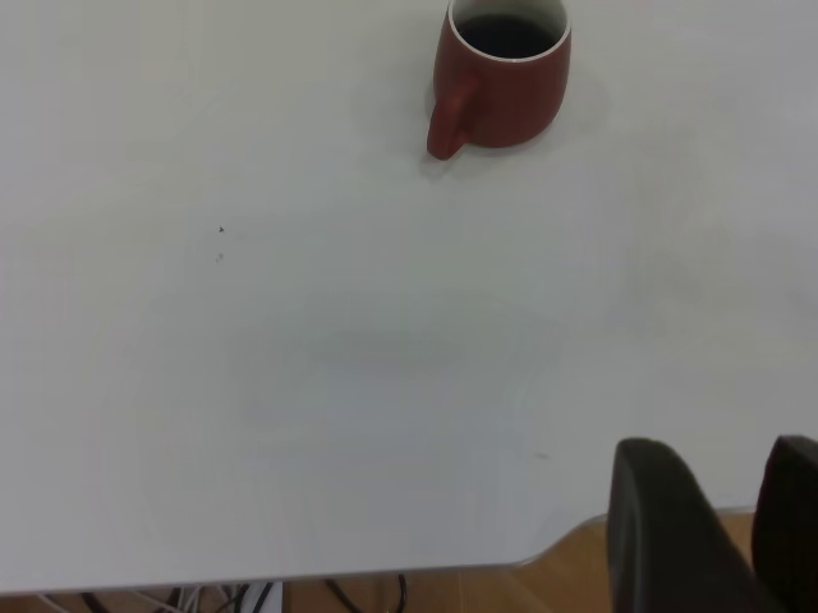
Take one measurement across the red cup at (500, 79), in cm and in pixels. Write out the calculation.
Actual span ≈ 8.9 cm
Opposite edges: (435, 73), (565, 86)
Apparent span = √((565 − 435)² + (86 − 73)²) = 131 px
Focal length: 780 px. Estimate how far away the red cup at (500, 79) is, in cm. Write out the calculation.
Distance = focal length × actual span / apparent span = 780 × 8.9 / 131 = 53.0 cm
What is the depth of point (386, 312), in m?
0.515
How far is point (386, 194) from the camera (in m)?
0.554
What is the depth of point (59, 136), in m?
0.577
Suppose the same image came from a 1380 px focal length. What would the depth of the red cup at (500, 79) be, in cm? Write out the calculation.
Distance = focal length × actual span / apparent span = 1380 × 8.9 / 131 = 93.8 cm
